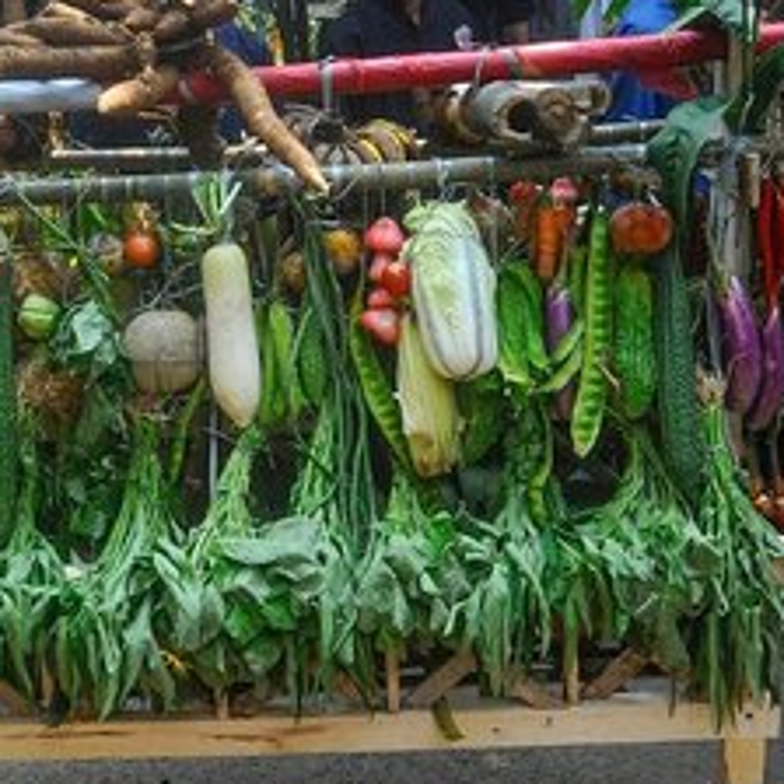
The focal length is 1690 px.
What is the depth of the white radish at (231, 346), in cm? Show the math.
Opposite edges: (223, 241), (238, 429)
Actual span ~ 29.1 cm
Apparent span = sqrt((238 - 223)**2 + (429 - 241)**2) = 189 px
Distance = focal length * actual span / apparent span = 1690 * 29.1 / 189 = 260.2 cm
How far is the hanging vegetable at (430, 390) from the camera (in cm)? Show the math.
Opposite edges: (409, 314), (437, 477)
Actual span ~ 25.7 cm
Apparent span = sqrt((437 - 409)**2 + (477 - 314)**2) = 165 px
Distance = focal length * actual span / apparent span = 1690 * 25.7 / 165 = 263.2 cm
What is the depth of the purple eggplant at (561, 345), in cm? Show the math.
Opposite edges: (561, 282), (561, 417)
Actual span ~ 21.2 cm
Apparent span = 417 - 282 = 135 px
Distance = focal length * actual span / apparent span = 1690 * 21.2 / 135 = 265.4 cm
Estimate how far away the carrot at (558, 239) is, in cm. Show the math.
Opposite edges: (562, 177), (544, 284)
Actual span ~ 17.1 cm
Apparent span = sqrt((562 - 544)**2 + (284 - 177)**2) = 109 px
Distance = focal length * actual span / apparent span = 1690 * 17.1 / 109 = 265.1 cm
